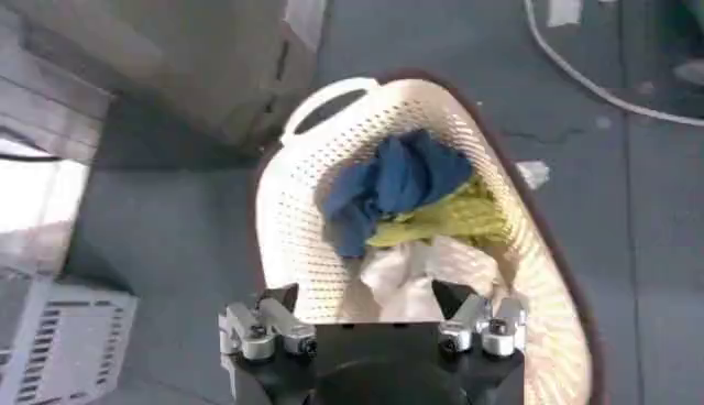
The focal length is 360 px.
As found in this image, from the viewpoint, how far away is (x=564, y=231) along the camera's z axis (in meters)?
0.48

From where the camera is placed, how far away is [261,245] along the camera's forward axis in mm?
442
